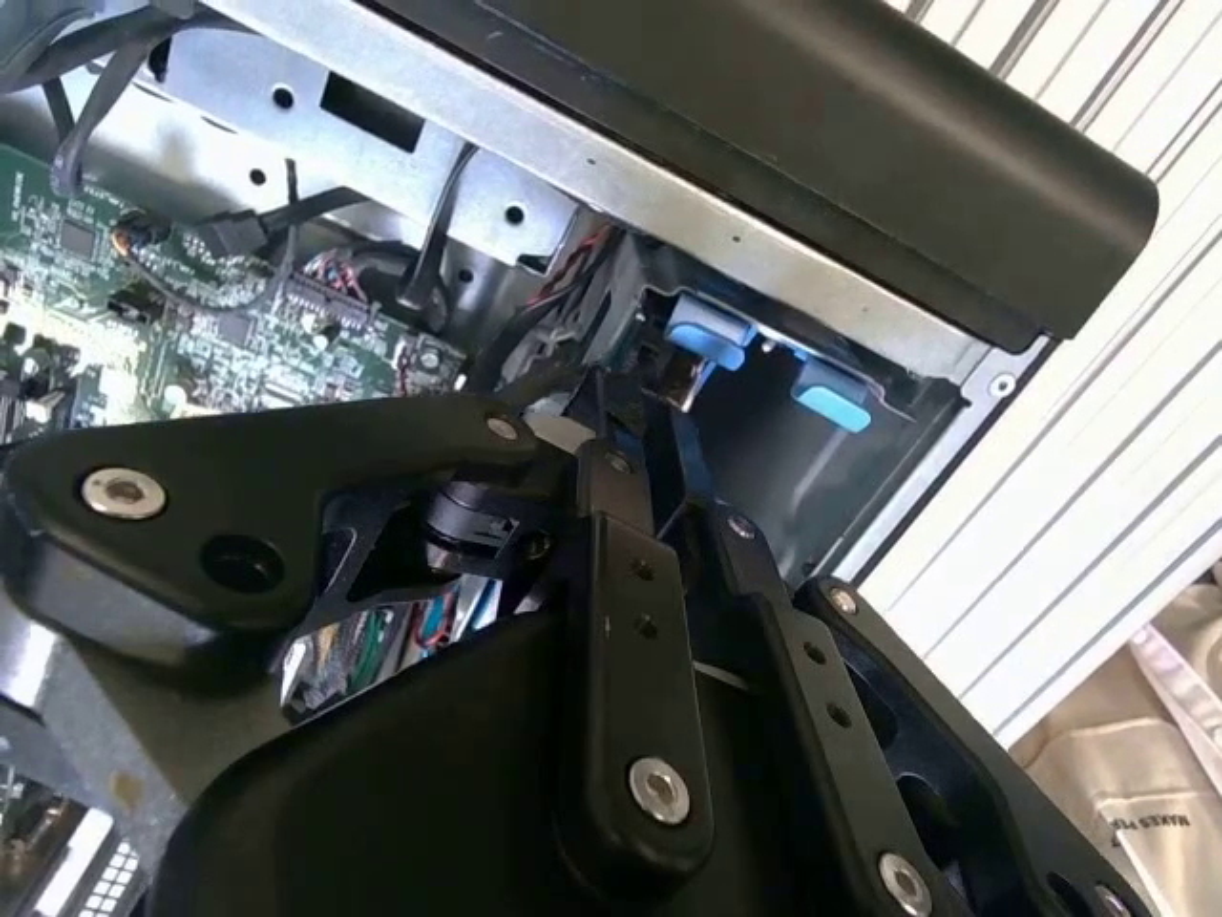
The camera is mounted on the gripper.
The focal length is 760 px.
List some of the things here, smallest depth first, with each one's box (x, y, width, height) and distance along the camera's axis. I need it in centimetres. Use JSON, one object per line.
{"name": "green circuit board", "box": [0, 147, 464, 294], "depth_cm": 28.2}
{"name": "beige fabric bag", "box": [1012, 586, 210, 331], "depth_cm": 57.1}

